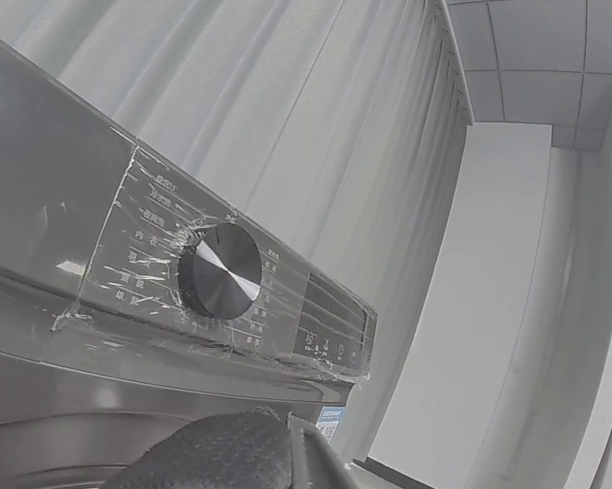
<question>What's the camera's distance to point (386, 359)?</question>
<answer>2.22 m.</answer>
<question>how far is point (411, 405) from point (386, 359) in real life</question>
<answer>0.50 m.</answer>
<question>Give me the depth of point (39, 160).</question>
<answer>0.13 m.</answer>
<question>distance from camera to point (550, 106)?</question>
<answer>2.41 m.</answer>
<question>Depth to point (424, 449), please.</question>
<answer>2.24 m.</answer>
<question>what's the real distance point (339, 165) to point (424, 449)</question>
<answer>2.06 m.</answer>
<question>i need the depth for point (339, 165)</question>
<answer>1.32 m.</answer>
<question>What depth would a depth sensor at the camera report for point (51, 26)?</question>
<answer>0.49 m.</answer>
